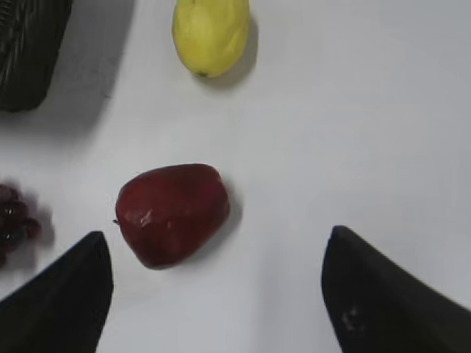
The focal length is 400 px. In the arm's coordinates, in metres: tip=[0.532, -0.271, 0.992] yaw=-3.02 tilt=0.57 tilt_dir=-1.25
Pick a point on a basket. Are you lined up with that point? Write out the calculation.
Basket: at (8, 56)
Where the gripper would land: (247, 241)
Error right in the picture: about -0.159 m
Error up in the picture: about 0.130 m
Picture right, in the arm's axes = (cos(yaw), sin(yaw)) = (cos(-3.02), sin(-3.02)) = (-0.993, -0.121)
Picture up, in the arm's axes = (-sin(yaw), cos(yaw)) = (0.121, -0.993)
Move = error right * picture right + error up * picture up = -0.159 * (-0.993, -0.121) + 0.130 * (0.121, -0.993) = (0.174, -0.110) m
Goal = tip + move = (0.532, -0.271) + (0.174, -0.110) = (0.706, -0.381) m
Distance to move = sqrt(0.174^2 + (-0.110)^2) = 0.206 m
Lined up (within 0.02 m)? 0.206 >= 0.02, so no
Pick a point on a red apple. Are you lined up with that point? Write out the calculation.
Red apple: at (171, 213)
Where the gripper would land: (247, 241)
Error right in the picture: about -0.046 m
Error up in the picture: about 0.021 m
Picture right, in the arm's axes = (cos(yaw), sin(yaw)) = (cos(-3.02), sin(-3.02)) = (-0.993, -0.121)
Picture up, in the arm's axes = (-sin(yaw), cos(yaw)) = (0.121, -0.993)
Move = error right * picture right + error up * picture up = -0.046 * (-0.993, -0.121) + 0.021 * (0.121, -0.993) = (0.048, -0.015) m
Goal = tip + move = (0.532, -0.271) + (0.048, -0.015) = (0.580, -0.286) m
Distance to move = sqrt(0.048^2 + (-0.015)^2) = 0.050 m
Lined up (within 0.02 m)? 0.050 >= 0.02, so no
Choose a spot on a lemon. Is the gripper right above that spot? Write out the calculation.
Lemon: at (211, 33)
Where the gripper would land: (247, 241)
Error right in the picture: about -0.022 m
Error up in the picture: about 0.153 m
Picture right, in the arm's axes = (cos(yaw), sin(yaw)) = (cos(-3.02), sin(-3.02)) = (-0.993, -0.121)
Picture up, in the arm's axes = (-sin(yaw), cos(yaw)) = (0.121, -0.993)
Move = error right * picture right + error up * picture up = -0.022 * (-0.993, -0.121) + 0.153 * (0.121, -0.993) = (0.040, -0.149) m
Goal = tip + move = (0.532, -0.271) + (0.040, -0.149) = (0.572, -0.420) m
Distance to move = sqrt(0.040^2 + (-0.149)^2) = 0.154 m
Lined up (within 0.02 m)? 0.154 >= 0.02, so no
